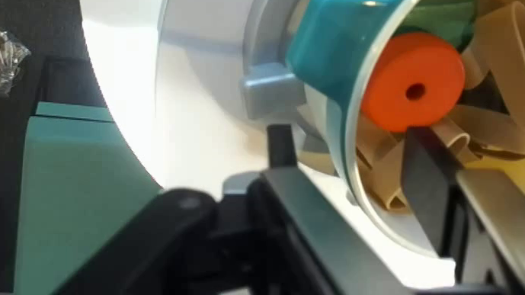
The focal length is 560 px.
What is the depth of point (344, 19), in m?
0.155
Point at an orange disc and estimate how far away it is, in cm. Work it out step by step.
Pixel: (416, 84)
Edges: (392, 131), (438, 38)
Size in the image = √((438 - 392)² + (131 - 38)²) = 104 px
Physical size ≈ 3.5 cm
Depth = focal length · physical size / size in the image = 560 · 3.5 / 104 = 18.8 cm
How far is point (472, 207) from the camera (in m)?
0.127
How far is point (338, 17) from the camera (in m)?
0.155
